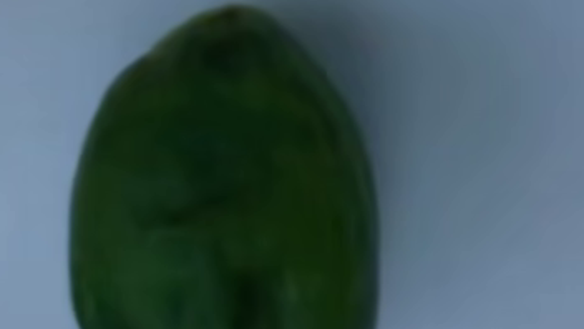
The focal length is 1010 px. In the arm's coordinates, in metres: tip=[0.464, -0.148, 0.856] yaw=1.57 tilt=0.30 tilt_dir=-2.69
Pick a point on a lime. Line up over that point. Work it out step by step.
Lime: at (224, 215)
Spot straight below the gripper: (272, 147)
Offset right in the picture ≈ -0.008 m
Offset up in the picture ≈ -0.011 m
Picture right, in the arm's axes = (cos(yaw), sin(yaw)) = (cos(1.57), sin(1.57)) = (0.001, 1.000)
Picture up, in the arm's axes = (-sin(yaw), cos(yaw)) = (-1.000, 0.001)
Move = offset right × picture right + offset up × picture up = -0.008 × (0.001, 1.000) + (-0.011) × (-1.000, 0.001) = (0.011, -0.008) m
Target = tip + move = (0.464, -0.148) + (0.011, -0.008) = (0.475, -0.156) m
Distance to move = √(0.011² + (-0.008)²) = 0.014 m
Already lined up (within 0.02 m)? 0.014 < 0.02, so yes
